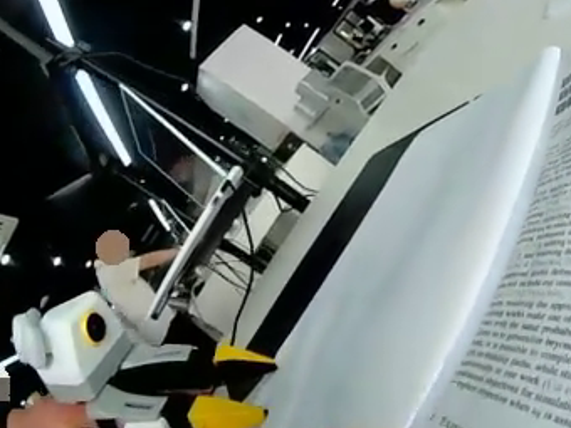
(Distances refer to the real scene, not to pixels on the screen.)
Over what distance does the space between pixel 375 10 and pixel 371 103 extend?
7.287ft

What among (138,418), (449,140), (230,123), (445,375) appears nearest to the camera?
(445,375)

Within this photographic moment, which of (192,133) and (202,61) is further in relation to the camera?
(202,61)

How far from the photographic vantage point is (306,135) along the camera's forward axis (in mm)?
4384

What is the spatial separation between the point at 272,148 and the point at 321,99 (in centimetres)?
137.5

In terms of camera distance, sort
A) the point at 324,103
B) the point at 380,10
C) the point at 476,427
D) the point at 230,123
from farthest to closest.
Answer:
the point at 230,123
the point at 380,10
the point at 324,103
the point at 476,427

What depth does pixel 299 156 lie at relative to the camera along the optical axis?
2.085m

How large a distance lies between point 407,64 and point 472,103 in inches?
107.23

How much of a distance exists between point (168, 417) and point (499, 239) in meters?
0.211

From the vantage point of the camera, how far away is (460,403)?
0.273 ft

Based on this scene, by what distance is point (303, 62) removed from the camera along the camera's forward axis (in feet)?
15.186

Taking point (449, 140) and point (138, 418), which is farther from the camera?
point (449, 140)

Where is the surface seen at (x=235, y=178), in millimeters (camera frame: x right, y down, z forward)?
(-75, -55, 539)

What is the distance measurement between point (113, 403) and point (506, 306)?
242mm

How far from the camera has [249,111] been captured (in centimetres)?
460.4

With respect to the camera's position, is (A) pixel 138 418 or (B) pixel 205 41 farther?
(B) pixel 205 41

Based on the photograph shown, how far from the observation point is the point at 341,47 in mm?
4808

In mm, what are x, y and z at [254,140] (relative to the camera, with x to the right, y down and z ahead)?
(-454, -1087, 5103)

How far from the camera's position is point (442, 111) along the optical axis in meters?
0.319

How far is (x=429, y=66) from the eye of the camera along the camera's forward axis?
53.9cm

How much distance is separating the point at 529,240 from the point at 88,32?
3.665 meters

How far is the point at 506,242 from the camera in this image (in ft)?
0.372

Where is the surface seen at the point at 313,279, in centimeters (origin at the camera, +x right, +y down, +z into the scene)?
(2.5, 6.0, 32.2)
